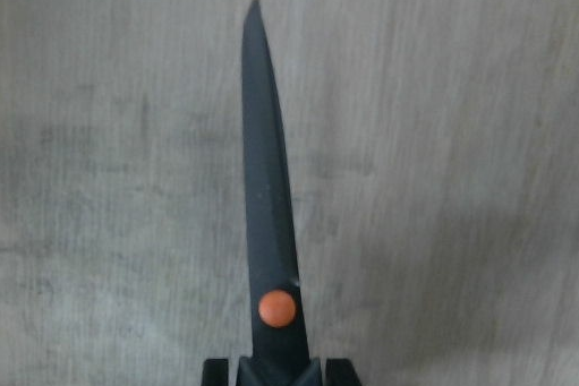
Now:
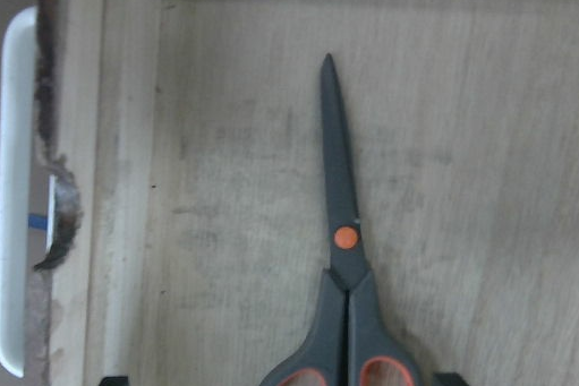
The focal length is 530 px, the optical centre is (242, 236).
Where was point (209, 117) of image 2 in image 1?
[26, 111]
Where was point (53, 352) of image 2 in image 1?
out of view
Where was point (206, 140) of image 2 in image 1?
[26, 146]
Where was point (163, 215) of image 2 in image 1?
out of view
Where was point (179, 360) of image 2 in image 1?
out of view
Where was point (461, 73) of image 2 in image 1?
[384, 44]
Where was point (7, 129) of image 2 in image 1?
out of view
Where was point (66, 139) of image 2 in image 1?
out of view
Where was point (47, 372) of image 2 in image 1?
out of view
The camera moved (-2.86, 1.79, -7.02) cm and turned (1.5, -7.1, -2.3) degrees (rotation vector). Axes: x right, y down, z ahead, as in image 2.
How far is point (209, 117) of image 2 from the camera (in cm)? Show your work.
In image 1: (26, 111)
Lens distortion: small
With the camera's turn undone = (26, 111) rotated by (-1.5, 7.1, 2.3) degrees = (105, 123)
Disparity in x = 105 − 209 = -104 px
Pixels from centre = 105 − 242 = -137 px
Depth = (focal length × move right − pixels from centre × move ahead) / disparity = (530 × (-2.86) − (-137) × (-7.02)) / (-104) = (-1515.8 − 961.74) / (-104) = -2477.54 / (-104) = 23.8 cm
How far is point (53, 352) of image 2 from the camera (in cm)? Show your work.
In image 1: out of view, so can't triangulate
Depth ≈ 20.6 cm
